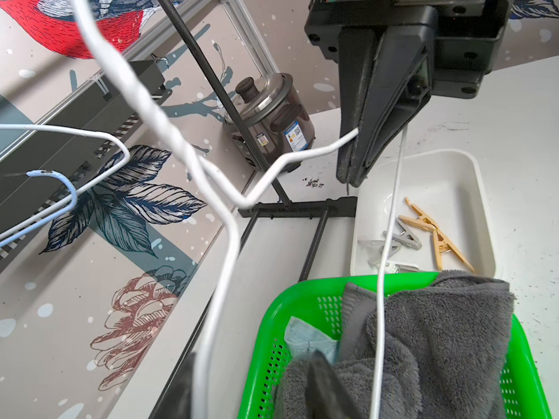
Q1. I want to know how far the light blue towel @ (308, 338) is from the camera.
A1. ~0.402 m

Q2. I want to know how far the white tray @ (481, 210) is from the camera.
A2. ~0.403 m

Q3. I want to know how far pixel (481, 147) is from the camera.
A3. ~0.532 m

